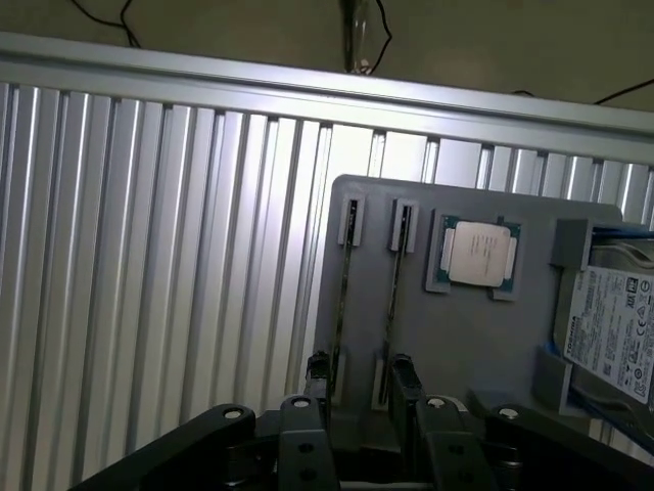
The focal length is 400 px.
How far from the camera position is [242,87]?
0.980ft

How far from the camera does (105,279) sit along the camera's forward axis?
30.5cm

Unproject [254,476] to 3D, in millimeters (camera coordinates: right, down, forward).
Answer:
(-17, 54, 96)

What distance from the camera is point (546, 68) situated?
1.101 meters

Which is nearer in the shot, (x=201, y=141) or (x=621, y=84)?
(x=201, y=141)

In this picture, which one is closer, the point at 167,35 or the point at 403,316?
the point at 403,316

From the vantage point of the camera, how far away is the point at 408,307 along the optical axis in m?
0.289

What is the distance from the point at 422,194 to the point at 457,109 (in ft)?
0.228

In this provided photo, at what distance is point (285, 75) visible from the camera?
0.959 ft

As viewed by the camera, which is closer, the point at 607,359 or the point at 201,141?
the point at 607,359

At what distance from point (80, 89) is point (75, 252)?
0.403 feet

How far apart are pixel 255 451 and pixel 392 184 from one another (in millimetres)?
224

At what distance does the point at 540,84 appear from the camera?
1.100 m

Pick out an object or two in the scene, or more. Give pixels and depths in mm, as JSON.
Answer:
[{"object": "hard drive", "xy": [614, 327], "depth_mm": 217}, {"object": "grey holder", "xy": [460, 343], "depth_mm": 288}, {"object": "square silver processor", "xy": [479, 252], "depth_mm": 272}]

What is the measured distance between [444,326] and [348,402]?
0.289 feet

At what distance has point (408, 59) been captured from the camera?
111.0 cm

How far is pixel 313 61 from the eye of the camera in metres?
1.124

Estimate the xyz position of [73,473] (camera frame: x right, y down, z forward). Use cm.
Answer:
(-19.8, 17.4, 31.1)
